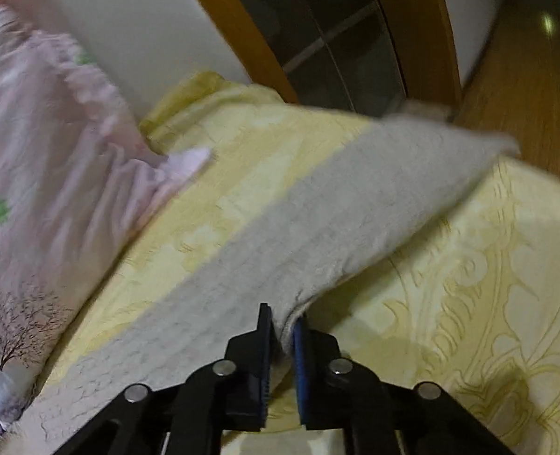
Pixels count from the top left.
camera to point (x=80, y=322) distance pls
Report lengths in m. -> 0.219 m.
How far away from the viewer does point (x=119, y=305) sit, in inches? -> 8.0 in.
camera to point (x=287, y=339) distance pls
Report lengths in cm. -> 11.1 cm.
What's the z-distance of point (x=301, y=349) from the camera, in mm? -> 90 mm.
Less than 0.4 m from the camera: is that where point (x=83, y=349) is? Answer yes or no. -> Yes.
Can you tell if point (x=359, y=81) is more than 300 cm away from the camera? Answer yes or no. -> No.
